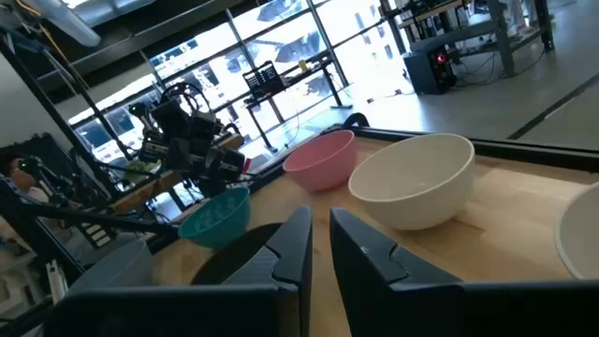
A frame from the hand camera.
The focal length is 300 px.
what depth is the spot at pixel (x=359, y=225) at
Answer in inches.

3.5

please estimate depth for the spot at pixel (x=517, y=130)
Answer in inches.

81.9

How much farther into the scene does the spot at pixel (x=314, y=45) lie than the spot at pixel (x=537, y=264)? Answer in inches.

179.3

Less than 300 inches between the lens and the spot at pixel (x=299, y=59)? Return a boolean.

true

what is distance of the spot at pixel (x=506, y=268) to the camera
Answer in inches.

10.7

